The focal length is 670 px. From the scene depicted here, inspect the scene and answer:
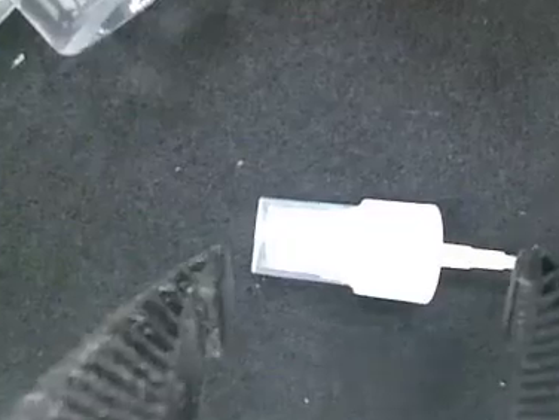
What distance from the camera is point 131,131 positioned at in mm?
157

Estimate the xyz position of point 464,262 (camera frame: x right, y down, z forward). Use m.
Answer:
(0.046, 0.013, 0.169)

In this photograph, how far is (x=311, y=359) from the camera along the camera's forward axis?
0.570 feet

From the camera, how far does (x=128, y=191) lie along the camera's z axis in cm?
16.1

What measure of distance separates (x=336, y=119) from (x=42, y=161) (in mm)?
70

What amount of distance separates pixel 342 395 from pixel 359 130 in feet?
0.226

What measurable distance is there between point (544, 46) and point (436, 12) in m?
0.028

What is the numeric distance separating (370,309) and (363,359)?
0.045 feet

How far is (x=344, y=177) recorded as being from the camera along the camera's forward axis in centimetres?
16.3

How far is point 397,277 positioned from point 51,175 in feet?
0.279

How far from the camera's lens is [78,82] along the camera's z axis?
15.4 centimetres

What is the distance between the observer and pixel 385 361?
17.6 cm

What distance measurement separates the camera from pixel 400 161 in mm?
163

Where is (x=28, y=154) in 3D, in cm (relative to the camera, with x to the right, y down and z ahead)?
(-5.8, -1.3, 15.6)

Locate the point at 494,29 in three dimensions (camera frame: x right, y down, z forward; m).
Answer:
(0.051, -0.043, 0.158)

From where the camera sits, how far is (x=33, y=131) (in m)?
0.155

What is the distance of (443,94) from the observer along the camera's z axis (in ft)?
0.526

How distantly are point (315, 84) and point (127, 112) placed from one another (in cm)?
4.5
